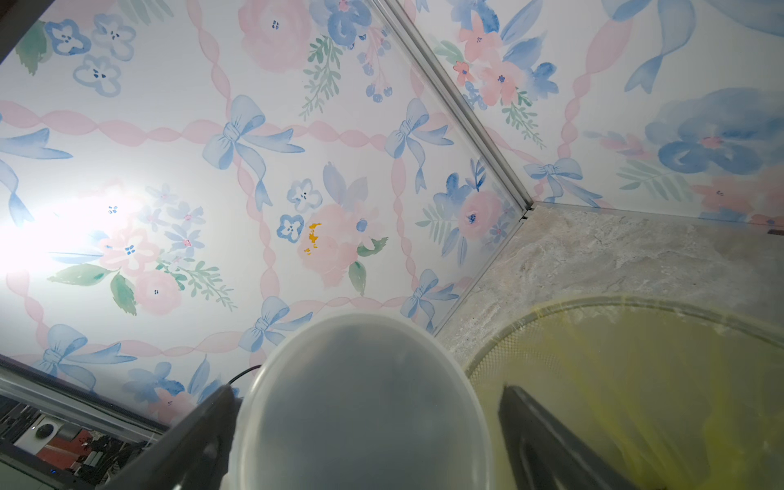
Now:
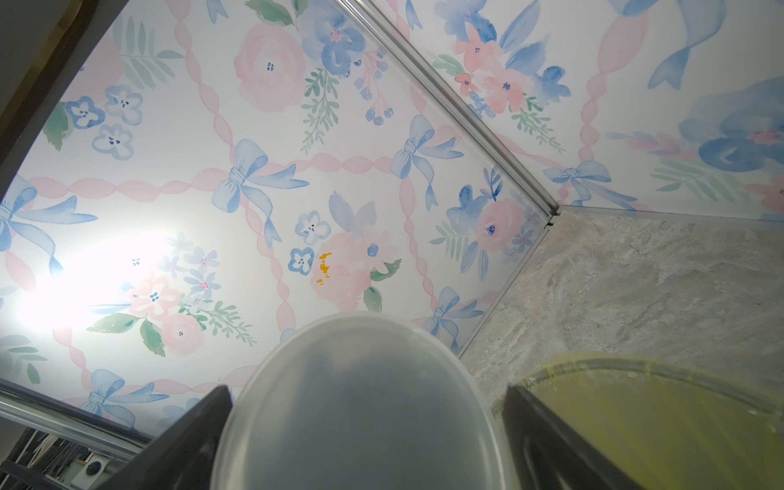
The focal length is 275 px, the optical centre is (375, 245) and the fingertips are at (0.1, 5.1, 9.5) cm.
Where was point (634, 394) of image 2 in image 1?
[610, 323]
